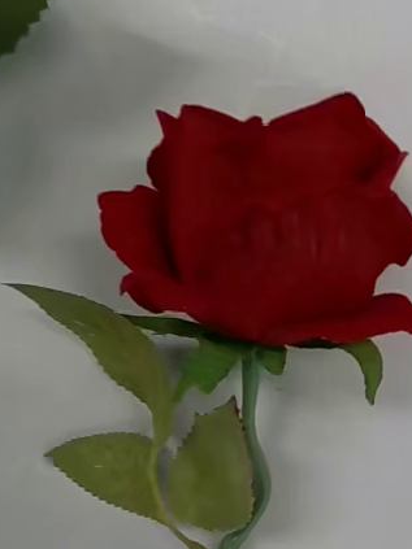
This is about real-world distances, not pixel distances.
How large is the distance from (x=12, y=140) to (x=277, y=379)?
0.442 ft

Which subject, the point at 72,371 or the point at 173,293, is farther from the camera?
the point at 72,371

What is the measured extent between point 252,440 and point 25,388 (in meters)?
0.091

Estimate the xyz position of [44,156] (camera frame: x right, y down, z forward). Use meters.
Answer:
(-0.061, -0.045, 0.194)

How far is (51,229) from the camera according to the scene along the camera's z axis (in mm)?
194

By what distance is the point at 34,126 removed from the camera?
0.639ft

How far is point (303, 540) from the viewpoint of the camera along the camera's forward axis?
17.3 cm

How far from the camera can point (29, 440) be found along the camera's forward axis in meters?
0.198

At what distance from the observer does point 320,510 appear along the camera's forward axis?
0.172 metres

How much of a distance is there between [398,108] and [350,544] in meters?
0.144

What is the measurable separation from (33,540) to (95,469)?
44 mm

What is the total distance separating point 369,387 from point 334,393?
0.038ft

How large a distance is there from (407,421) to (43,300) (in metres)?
0.133

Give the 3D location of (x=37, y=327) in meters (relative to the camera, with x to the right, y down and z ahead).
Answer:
(-0.065, 0.021, 0.196)

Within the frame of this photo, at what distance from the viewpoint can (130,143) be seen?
0.609 ft

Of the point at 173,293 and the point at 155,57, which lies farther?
the point at 155,57

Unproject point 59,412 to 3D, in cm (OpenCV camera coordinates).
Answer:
(-5.7, 5.3, 19.4)

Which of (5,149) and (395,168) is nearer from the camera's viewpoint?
(395,168)

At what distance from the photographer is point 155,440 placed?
0.600ft

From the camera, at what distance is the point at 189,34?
0.591 feet

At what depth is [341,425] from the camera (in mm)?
170
